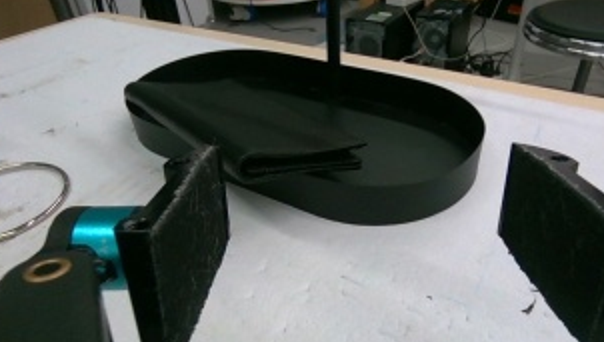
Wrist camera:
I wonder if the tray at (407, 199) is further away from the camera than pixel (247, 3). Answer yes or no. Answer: no
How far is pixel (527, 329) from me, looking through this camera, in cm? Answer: Looks like 19.1 centimetres.
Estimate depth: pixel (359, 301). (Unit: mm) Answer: 213 millimetres, roughly.
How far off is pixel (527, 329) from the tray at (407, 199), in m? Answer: approx 0.091 metres
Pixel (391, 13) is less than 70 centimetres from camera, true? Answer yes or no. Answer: no
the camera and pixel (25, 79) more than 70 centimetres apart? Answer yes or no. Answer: no
